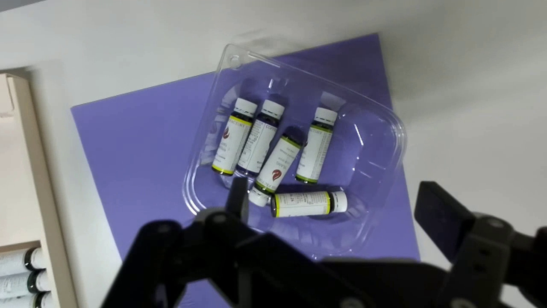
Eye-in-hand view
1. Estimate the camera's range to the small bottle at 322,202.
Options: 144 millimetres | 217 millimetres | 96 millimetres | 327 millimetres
327 millimetres
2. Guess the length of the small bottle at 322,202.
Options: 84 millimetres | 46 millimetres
84 millimetres
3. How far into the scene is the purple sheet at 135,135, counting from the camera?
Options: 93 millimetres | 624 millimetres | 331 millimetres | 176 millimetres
331 millimetres
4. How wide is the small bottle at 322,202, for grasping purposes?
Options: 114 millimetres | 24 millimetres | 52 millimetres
24 millimetres
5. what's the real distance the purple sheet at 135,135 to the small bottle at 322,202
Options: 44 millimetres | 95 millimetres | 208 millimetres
208 millimetres
